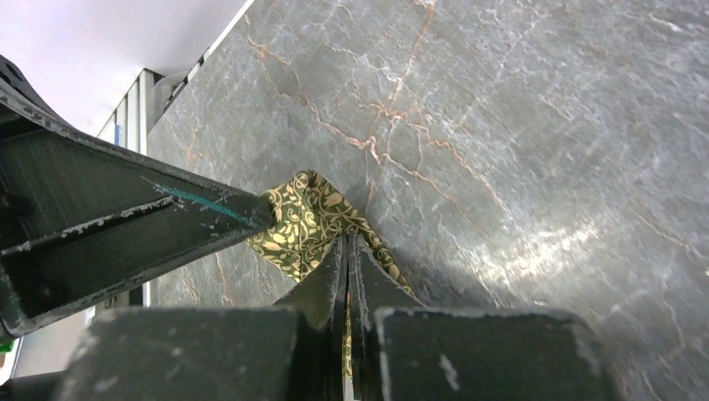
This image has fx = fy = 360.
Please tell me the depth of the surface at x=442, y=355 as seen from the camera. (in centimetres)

Looks like 3 centimetres.

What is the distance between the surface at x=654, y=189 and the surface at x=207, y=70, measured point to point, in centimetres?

Approximately 29 centimetres.

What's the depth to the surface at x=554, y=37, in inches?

Estimated at 5 inches.

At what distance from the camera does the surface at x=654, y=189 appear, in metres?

The camera is 0.10 metres from the surface at x=654, y=189.

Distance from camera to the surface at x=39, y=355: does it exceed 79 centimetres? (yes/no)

no

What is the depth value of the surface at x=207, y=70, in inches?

11 inches, roughly.

